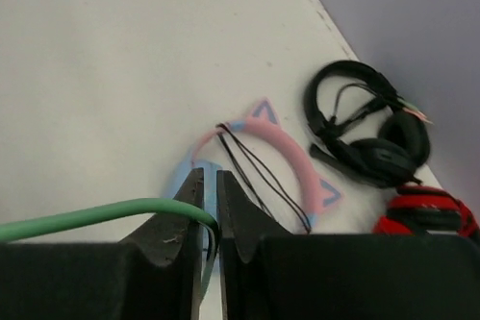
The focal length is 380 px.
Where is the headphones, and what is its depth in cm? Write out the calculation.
Location: (386, 160)
Edge pixels: (305, 92), (427, 159)
Size in the image = √((427 − 305)² + (159 − 92)²) = 139 px
Actual size ≈ 18.5 cm
Depth = focal length × actual size ÷ size in the image = 380 × 18.5 ÷ 139 = 50.6 cm
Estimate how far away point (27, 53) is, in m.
0.476
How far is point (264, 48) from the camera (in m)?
0.581
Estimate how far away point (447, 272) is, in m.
0.032
